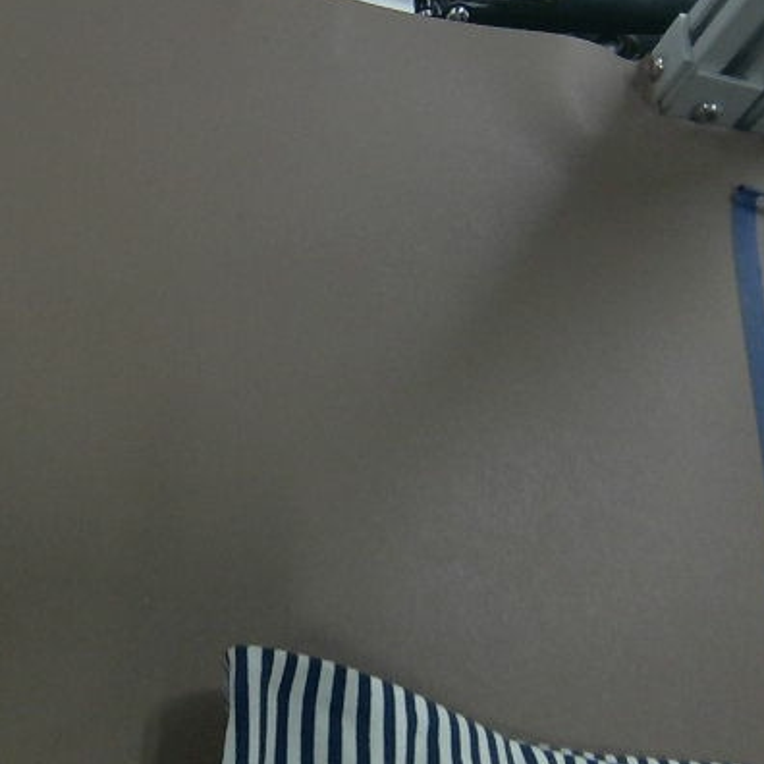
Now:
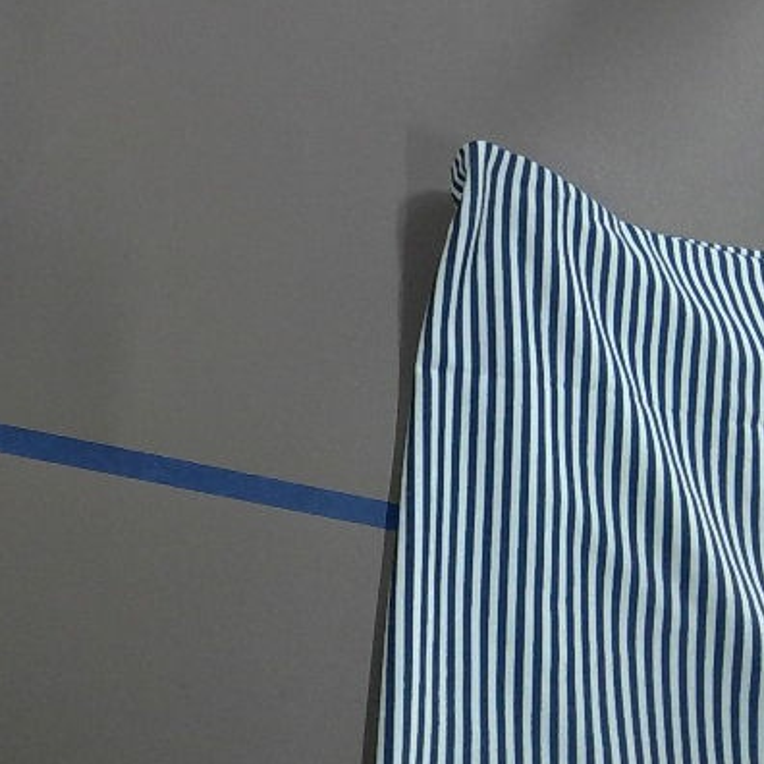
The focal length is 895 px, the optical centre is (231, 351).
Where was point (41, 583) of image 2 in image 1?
out of view
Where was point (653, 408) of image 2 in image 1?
out of view
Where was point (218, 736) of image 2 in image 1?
out of view
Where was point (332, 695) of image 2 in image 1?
out of view
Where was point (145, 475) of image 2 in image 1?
out of view
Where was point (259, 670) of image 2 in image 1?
out of view
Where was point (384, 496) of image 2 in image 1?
out of view
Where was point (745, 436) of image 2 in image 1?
out of view
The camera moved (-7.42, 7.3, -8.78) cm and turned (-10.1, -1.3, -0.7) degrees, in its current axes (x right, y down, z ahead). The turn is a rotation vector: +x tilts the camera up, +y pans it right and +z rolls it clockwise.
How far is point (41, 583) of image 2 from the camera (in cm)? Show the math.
In image 1: out of view, so can't triangulate
Depth: about 30.8 cm
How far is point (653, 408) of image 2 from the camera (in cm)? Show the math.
In image 1: out of view, so can't triangulate
Depth: about 34.9 cm
